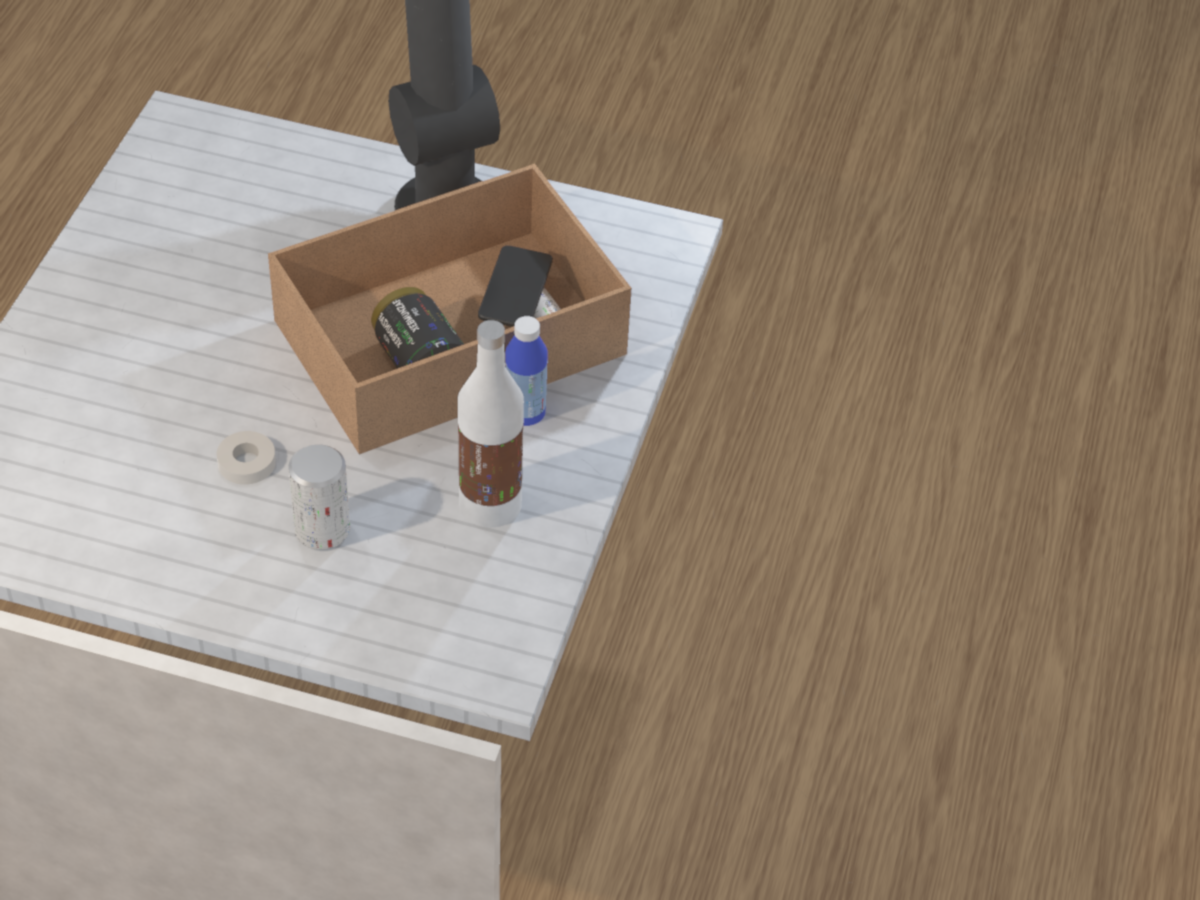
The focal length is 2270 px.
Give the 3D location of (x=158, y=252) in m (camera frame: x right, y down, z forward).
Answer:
(-0.588, -0.263, 3.017)

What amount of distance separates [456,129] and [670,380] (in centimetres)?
116.8

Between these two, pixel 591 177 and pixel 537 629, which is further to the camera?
pixel 591 177

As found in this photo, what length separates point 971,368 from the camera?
13.236ft

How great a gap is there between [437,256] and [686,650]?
89.9 cm

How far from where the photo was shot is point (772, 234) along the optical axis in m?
4.244

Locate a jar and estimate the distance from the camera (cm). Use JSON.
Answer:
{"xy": [412, 327], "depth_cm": 282.2}

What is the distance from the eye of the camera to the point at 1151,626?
3667mm

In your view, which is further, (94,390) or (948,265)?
(948,265)

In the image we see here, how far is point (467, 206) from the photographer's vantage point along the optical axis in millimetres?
2966

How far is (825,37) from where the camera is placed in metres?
4.640

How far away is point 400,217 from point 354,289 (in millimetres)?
121

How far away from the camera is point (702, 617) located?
364.4cm

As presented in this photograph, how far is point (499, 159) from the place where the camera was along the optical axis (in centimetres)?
435.4

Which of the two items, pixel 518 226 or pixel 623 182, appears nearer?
pixel 518 226

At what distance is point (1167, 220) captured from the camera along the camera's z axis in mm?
4313

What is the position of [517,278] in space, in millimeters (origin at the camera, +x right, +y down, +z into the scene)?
(-106, -221, 2918)

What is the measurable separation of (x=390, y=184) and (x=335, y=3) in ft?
5.390

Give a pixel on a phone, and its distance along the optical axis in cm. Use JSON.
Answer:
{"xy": [515, 285], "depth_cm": 290.8}
